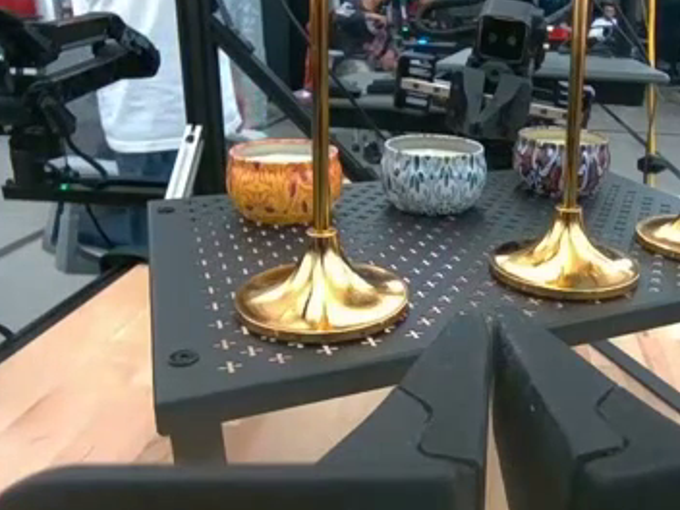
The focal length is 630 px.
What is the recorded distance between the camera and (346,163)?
75.7 centimetres

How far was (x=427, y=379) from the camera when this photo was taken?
0.242 feet

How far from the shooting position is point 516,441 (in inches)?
3.34

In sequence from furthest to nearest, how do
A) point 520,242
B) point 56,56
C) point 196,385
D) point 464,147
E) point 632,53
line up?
point 632,53 > point 56,56 > point 464,147 > point 520,242 > point 196,385

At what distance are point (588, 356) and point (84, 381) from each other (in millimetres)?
370

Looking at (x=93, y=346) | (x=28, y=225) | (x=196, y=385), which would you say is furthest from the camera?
(x=28, y=225)

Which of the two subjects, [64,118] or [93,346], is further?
[64,118]

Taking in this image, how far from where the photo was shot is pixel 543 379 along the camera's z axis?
0.076 meters

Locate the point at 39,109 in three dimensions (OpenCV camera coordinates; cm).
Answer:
(-37.0, -18.4, 83.4)

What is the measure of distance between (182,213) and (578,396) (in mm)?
323

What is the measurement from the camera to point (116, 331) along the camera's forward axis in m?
0.537

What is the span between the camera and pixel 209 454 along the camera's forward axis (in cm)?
20.7

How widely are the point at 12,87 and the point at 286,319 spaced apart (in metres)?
0.757

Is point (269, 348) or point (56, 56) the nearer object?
point (269, 348)

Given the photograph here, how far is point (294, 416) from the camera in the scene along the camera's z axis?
1.377 feet

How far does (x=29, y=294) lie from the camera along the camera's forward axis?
8.277 feet

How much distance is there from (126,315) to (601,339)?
0.430m

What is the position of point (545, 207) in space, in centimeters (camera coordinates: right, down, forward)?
(12.7, -2.9, 37.3)

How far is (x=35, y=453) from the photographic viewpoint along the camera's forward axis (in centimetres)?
39.9

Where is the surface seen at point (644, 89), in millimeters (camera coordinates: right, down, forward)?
(574, -312, 1101)

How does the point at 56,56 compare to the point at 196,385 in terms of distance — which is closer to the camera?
the point at 196,385

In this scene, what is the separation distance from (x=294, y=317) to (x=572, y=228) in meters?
0.129

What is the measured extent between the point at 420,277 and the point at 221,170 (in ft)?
1.856
